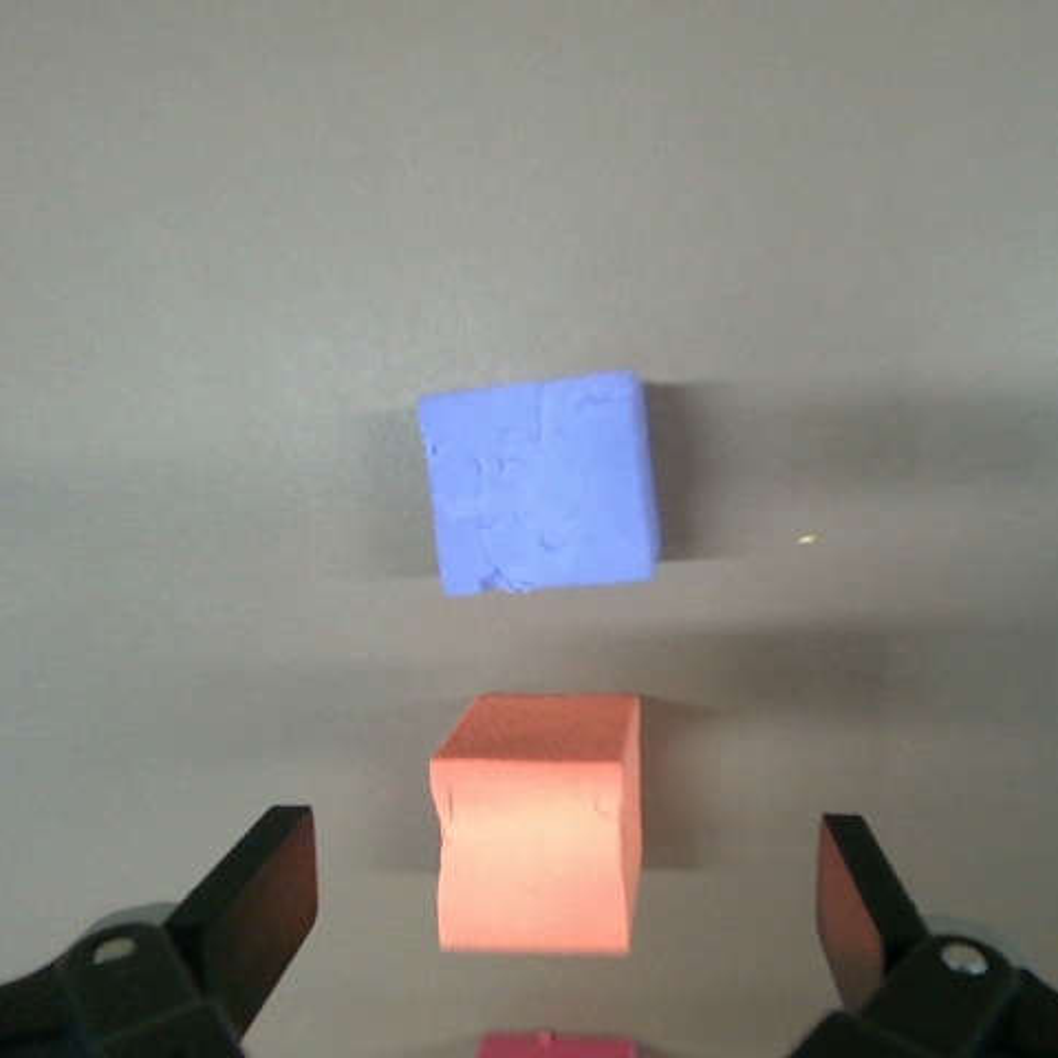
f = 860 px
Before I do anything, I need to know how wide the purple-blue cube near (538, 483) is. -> about 2.5 in
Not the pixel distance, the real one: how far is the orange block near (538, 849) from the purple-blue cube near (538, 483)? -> about 4.3 in
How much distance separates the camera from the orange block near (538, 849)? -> about 10.1 in
